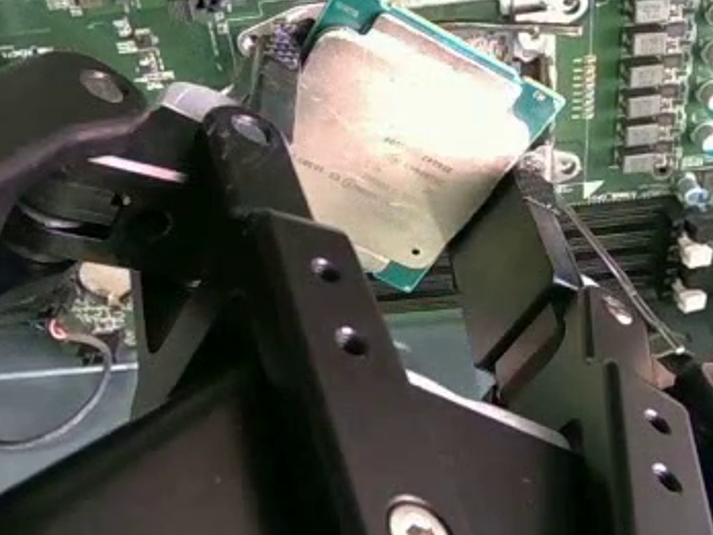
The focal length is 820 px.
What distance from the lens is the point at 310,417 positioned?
0.236ft

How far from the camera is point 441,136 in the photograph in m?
0.15

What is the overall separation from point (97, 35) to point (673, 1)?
0.17m

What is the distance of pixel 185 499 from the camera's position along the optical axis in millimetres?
67

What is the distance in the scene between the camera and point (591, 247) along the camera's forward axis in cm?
28.6

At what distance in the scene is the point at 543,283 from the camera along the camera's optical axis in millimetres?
134

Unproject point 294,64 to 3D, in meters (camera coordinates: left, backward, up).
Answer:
(0.011, -0.139, 0.035)

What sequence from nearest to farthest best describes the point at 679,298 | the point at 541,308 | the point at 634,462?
1. the point at 634,462
2. the point at 541,308
3. the point at 679,298

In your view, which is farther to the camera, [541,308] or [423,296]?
[423,296]

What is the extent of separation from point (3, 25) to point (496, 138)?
0.16 metres

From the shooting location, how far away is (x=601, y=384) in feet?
0.34

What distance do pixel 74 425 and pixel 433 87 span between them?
206mm

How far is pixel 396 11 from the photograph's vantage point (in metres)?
0.14

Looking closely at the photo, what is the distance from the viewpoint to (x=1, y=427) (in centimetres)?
29.4

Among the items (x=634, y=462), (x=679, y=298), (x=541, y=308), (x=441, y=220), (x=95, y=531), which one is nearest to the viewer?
(x=95, y=531)

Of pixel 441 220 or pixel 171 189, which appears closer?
pixel 171 189

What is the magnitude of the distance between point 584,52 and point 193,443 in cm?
20.5

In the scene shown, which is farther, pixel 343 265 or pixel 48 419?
pixel 48 419

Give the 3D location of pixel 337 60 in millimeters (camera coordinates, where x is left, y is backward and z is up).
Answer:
(3, -137, 36)

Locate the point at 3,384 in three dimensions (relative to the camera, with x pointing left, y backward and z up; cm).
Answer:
(13.5, -31.1, -4.4)

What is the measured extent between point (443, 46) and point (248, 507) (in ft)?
0.32

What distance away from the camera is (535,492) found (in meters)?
0.09

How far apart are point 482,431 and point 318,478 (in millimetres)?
29
